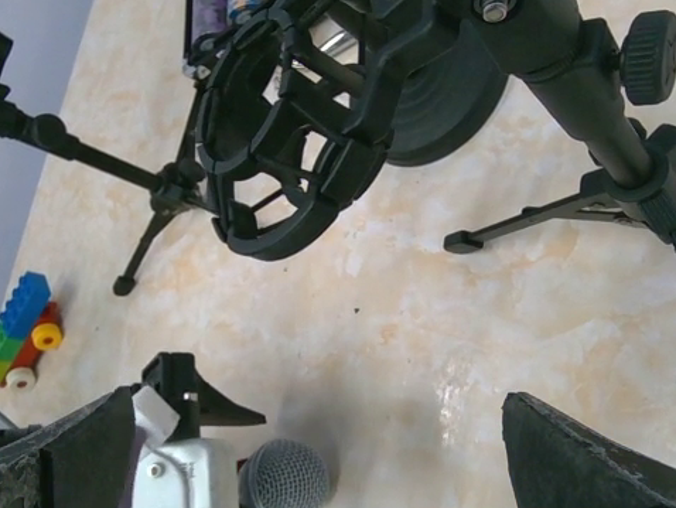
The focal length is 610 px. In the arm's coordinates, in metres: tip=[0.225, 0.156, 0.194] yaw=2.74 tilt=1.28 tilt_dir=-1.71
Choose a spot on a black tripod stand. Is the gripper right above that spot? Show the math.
Black tripod stand: pixel (652, 201)
Going straight down, the gripper lands at: (576, 458)
Gap right in the image ~ 0.060 m
Gap up in the image ~ 0.083 m
Image right, in the arm's axes = (cos(yaw), sin(yaw)) = (cos(2.74), sin(2.74)) = (-0.920, 0.391)
Image up, in the arm's axes = (-sin(yaw), cos(yaw)) = (-0.391, -0.920)
Move = gap right * image right + gap up * image up = 0.060 * (-0.920, 0.391) + 0.083 * (-0.391, -0.920) = (-0.088, -0.053) m
New position = tip + move = (0.225, 0.156) + (-0.088, -0.053) = (0.137, 0.103) m
Length of the move = sqrt((-0.088)**2 + (-0.053)**2) = 0.103 m
Lined up (within 0.02 m)? 0.103 >= 0.02, so no
